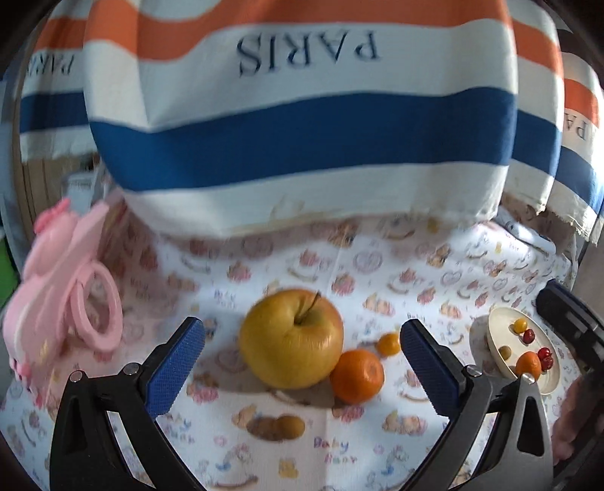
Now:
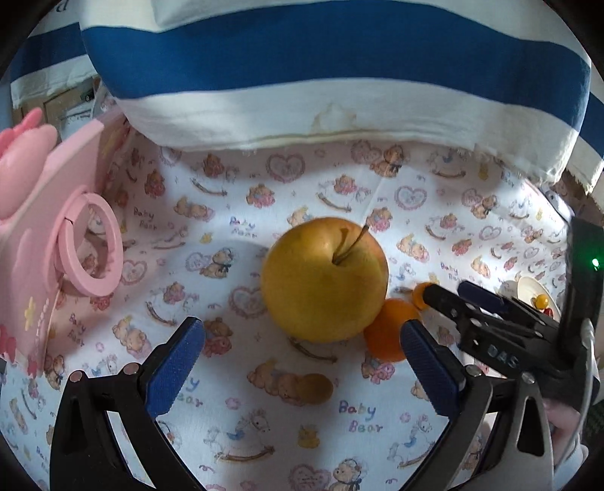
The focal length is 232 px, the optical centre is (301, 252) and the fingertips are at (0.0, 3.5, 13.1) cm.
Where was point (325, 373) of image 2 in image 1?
[299, 415]
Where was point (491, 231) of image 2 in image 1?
[452, 276]
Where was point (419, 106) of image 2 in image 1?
[356, 187]
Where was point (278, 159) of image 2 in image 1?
[250, 241]
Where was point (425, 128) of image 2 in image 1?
[364, 204]
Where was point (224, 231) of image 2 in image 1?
[209, 302]
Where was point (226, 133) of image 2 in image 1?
[205, 224]
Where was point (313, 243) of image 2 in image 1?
[277, 307]
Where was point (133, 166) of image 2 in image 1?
[129, 241]
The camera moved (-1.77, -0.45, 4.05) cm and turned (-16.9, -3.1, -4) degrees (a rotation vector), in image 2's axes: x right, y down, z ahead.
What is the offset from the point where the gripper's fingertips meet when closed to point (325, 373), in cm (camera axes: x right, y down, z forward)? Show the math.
Match in image 1: (299, 415)
Lens distortion: too large to triangulate
Depth by eye ~ 15.7 cm
Right of the camera ~ 1.9 cm
Down from the camera ~ 9.1 cm
Offset = (right, down, depth) - fingertips = (1.9, 9.1, 15.7) - (0.0, 3.5, 13.1) = (1.9, 5.6, 2.6) cm
Between the fingers? no
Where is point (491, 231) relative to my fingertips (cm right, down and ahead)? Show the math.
Match in image 1: (452, 276)
Lens distortion: too large to triangulate
Depth by eye ~ 22.1 cm
Right of the camera ~ 24.3 cm
Down from the camera ~ -2.6 cm
Offset = (right, down, depth) - fingertips = (24.3, -2.6, 22.1) - (0.0, 3.5, 13.1) = (24.3, -6.1, 9.0) cm
Between the fingers? no
